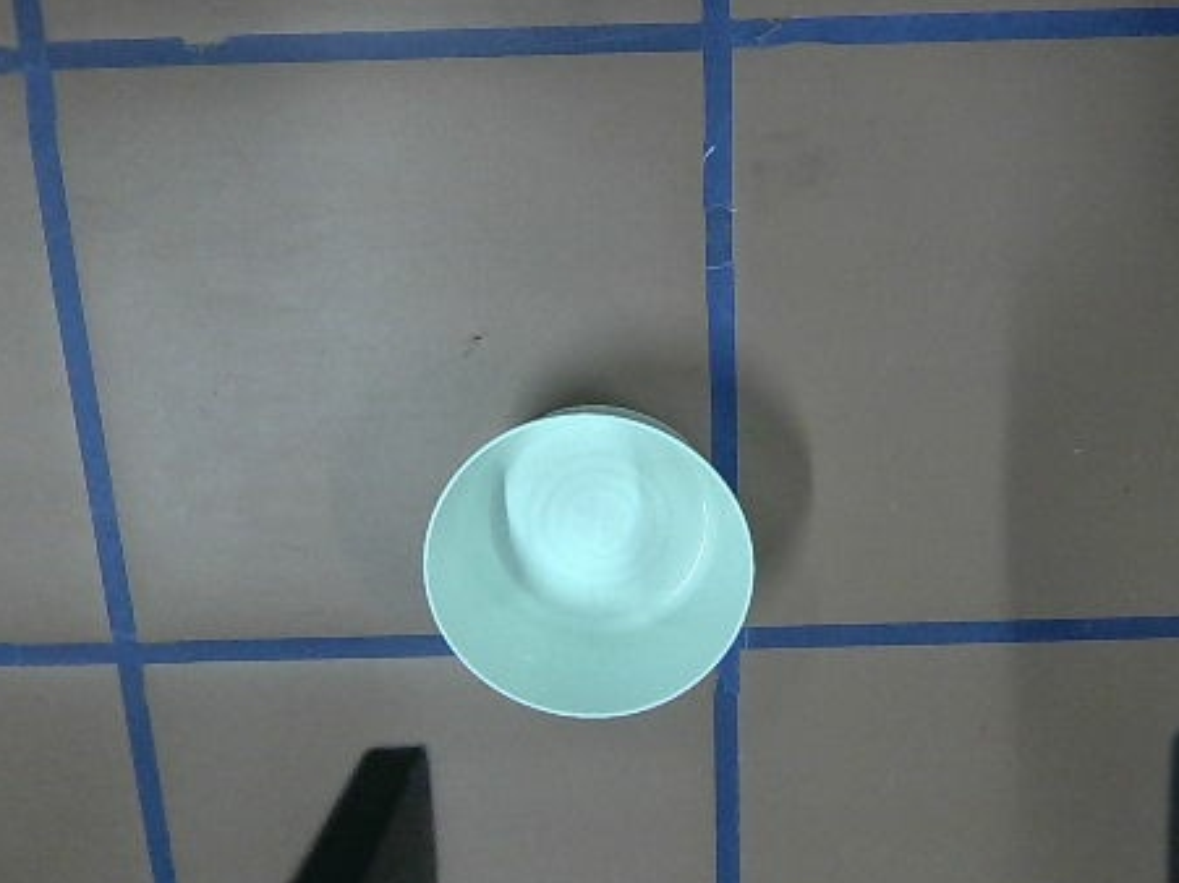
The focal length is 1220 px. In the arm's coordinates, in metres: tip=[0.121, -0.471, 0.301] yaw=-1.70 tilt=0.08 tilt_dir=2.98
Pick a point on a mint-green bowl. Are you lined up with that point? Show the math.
Mint-green bowl: pixel (589, 565)
Going straight down, the gripper lands at: (738, 327)
Offset right in the image ≈ -0.060 m
Offset up in the image ≈ -0.097 m
Image right, in the arm's axes = (cos(yaw), sin(yaw)) = (cos(-1.70), sin(-1.70)) = (-0.129, -0.992)
Image up, in the arm's axes = (-sin(yaw), cos(yaw)) = (0.992, -0.129)
Move = offset right × image right + offset up × image up = -0.060 × (-0.129, -0.992) + (-0.097) × (0.992, -0.129) = (-0.088, 0.072) m
Target = tip + move = (0.121, -0.471) + (-0.088, 0.072) = (0.033, -0.399) m
Distance to move = √((-0.088)² + 0.072²) = 0.114 m
Lined up (within 0.02 m)? 0.114 ≥ 0.02, so no
